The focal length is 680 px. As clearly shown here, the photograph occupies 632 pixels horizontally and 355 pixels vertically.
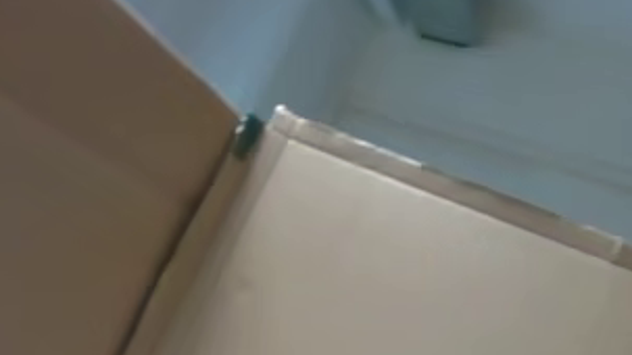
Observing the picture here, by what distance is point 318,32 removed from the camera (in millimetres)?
2786

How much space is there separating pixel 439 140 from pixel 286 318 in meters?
1.91

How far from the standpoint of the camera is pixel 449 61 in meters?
2.79

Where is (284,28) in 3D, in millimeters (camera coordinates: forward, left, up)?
(2640, 105, 556)

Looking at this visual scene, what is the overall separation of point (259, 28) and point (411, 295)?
2.00 meters

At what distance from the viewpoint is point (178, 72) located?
0.83 meters

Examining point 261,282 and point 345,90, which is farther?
point 345,90

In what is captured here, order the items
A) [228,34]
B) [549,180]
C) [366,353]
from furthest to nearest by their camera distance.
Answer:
1. [228,34]
2. [549,180]
3. [366,353]

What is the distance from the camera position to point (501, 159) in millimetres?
2543

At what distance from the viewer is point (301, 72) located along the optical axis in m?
2.75

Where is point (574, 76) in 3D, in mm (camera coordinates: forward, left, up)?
(2524, -996, 393)

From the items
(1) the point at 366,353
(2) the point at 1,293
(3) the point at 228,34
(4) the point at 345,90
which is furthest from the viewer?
(4) the point at 345,90

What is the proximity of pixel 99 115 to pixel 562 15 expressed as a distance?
2221 millimetres

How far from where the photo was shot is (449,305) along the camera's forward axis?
0.82 metres

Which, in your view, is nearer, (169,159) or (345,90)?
(169,159)

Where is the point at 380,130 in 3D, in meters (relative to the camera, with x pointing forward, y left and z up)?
(2.826, -0.275, 0.192)

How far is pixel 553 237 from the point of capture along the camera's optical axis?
2.657ft

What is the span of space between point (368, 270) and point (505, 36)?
2.09m

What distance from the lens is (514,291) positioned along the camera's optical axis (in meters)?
0.80

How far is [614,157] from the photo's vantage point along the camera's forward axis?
234.8 cm

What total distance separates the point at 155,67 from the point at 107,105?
73 millimetres

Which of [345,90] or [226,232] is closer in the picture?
[226,232]
